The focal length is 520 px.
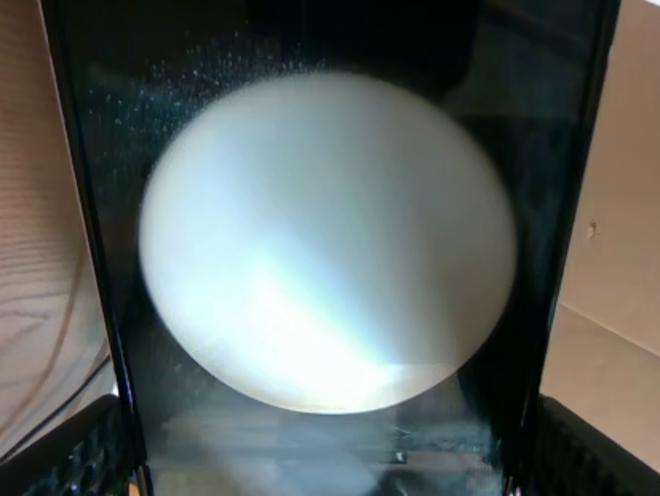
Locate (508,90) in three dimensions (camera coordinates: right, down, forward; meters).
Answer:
(0.024, -0.021, 0.068)

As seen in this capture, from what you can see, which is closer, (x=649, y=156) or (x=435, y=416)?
(x=435, y=416)

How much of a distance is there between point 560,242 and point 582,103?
20 mm

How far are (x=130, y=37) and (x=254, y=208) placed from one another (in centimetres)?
2.7

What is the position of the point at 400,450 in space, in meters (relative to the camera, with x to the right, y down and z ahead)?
(0.012, 0.036, 0.092)

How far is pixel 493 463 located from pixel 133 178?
3.05 inches

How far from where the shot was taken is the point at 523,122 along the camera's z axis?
0.229 ft

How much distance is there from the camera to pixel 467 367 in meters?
0.085

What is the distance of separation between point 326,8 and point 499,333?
2.14 inches

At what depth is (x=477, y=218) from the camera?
0.246 ft

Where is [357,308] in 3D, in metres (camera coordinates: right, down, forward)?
(0.004, 0.009, 0.080)

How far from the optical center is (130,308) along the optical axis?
0.082 metres

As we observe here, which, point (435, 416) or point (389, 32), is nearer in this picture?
point (389, 32)

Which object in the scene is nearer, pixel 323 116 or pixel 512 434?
pixel 323 116

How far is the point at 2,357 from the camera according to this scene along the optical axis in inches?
12.25

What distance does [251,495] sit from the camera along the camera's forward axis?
97mm

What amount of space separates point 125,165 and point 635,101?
76.6 cm

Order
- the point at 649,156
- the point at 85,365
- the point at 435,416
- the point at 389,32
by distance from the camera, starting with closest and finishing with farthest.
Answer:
the point at 389,32 → the point at 435,416 → the point at 85,365 → the point at 649,156

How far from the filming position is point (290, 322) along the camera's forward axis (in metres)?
0.082

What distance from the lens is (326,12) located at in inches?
2.53

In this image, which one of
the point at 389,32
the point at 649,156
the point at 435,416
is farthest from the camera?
the point at 649,156

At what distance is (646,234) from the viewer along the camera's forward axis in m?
0.684
